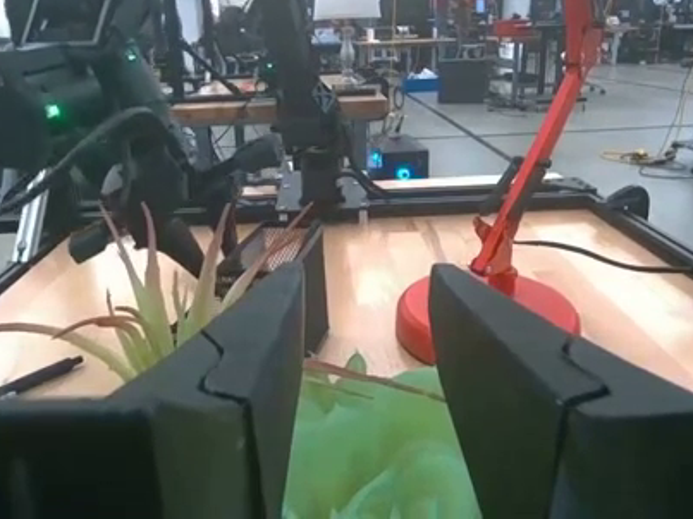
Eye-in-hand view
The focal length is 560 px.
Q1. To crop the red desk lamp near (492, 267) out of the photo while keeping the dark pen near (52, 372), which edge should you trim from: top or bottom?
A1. top

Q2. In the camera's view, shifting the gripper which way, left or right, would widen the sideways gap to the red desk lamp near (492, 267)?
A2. left

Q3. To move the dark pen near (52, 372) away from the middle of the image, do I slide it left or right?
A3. left

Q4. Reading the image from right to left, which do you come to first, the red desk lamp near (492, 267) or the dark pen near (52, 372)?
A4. the red desk lamp

